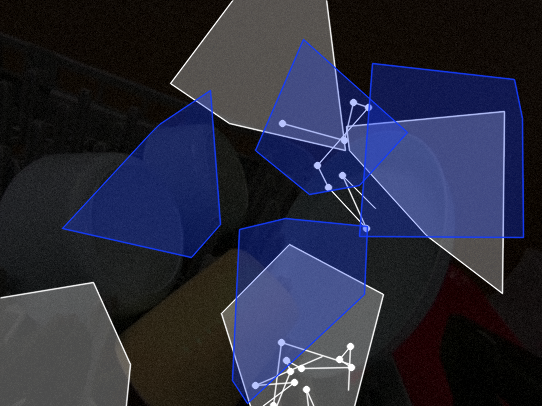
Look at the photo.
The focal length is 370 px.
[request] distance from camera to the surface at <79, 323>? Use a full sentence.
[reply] Looking through the camera, the surface at <79, 323> is about 9.1cm away.
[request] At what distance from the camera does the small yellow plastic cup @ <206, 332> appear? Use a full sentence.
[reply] The small yellow plastic cup @ <206, 332> sits 18.5cm from the camera.
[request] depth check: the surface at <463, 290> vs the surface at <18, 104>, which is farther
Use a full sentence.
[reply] Between the surface at <463, 290> and the surface at <18, 104>, the object deeper in the scene is the surface at <463, 290>.
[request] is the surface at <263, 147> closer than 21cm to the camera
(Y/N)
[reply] N
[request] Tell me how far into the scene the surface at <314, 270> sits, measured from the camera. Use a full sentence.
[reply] The photo places the surface at <314, 270> at a depth of 31.7cm.
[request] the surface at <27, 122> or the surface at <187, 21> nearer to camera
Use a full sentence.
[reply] Of the two, the surface at <27, 122> and the surface at <187, 21>, the one nearest the camera is the surface at <27, 122>.
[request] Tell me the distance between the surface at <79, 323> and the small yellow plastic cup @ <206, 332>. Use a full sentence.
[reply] From the surface at <79, 323> to the small yellow plastic cup @ <206, 332> it is 10.2cm.
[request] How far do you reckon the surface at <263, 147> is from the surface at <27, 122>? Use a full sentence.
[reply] The actual distance between the surface at <263, 147> and the surface at <27, 122> is close to 26.8cm.
